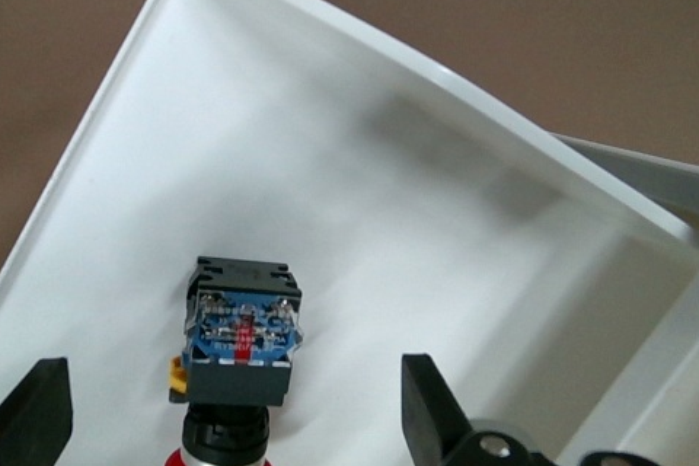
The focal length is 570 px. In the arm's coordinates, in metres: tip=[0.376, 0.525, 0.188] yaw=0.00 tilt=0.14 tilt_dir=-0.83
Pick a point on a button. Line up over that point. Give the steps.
Button: at (235, 377)
Where the gripper would land: (234, 347)
Error right in the image ≈ 0.000 m
Error up in the image ≈ -0.009 m
Image right, in the arm's axes = (cos(yaw), sin(yaw)) = (cos(0.00), sin(0.00)) = (1.000, 0.000)
Image up, in the arm's axes = (-sin(yaw), cos(yaw)) = (0.000, 1.000)
Move = error right × image right + error up × image up = 0.000 × (1.000, 0.000) + (-0.009) × (0.000, 1.000) = (0.000, -0.009) m
New position = tip + move = (0.376, 0.525) + (0.000, -0.009) = (0.376, 0.516) m
Distance to move = √(0.000² + (-0.009)²) = 0.009 m
Lined up before moving (within 0.02 m)? 0.009 < 0.02, so yes
